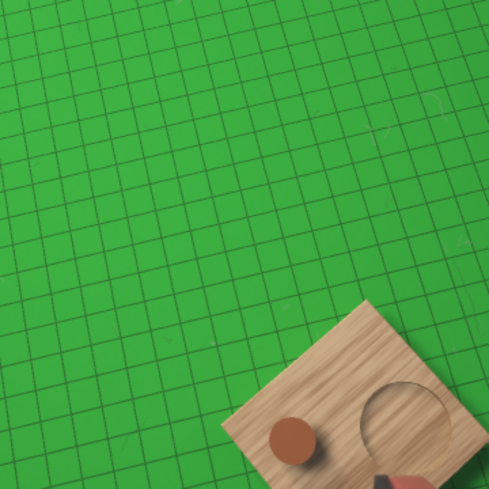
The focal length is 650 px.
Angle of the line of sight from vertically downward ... 15°
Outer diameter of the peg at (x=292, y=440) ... 0.7 inches
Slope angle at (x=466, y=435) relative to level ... 0°
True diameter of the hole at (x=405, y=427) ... 1.5 inches
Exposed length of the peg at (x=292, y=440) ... 0.4 inches
